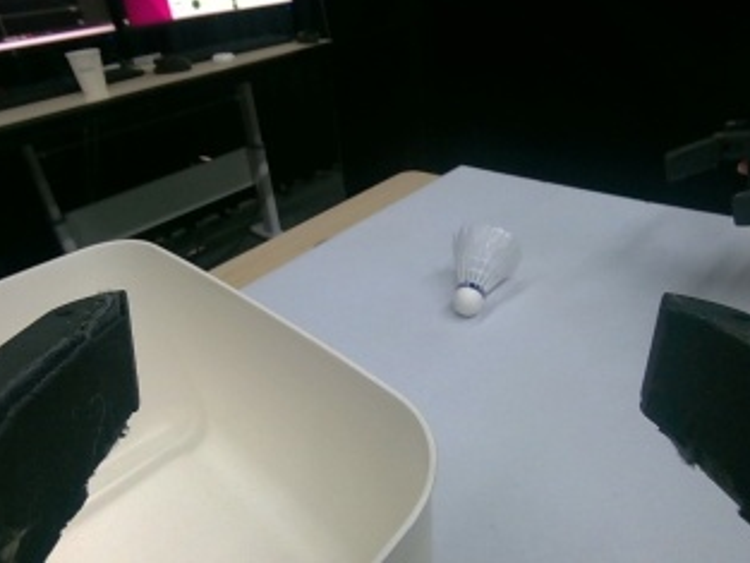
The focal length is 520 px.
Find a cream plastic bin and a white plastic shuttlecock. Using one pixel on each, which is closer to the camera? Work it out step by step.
Cream plastic bin: pixel (269, 463), depth ≈ 31.0 cm
White plastic shuttlecock: pixel (485, 245), depth ≈ 46.5 cm
Comparison: 31.0 < 46.5
Closer to the camera: cream plastic bin
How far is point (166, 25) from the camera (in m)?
1.767
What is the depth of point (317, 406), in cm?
22.6
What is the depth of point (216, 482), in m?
0.332
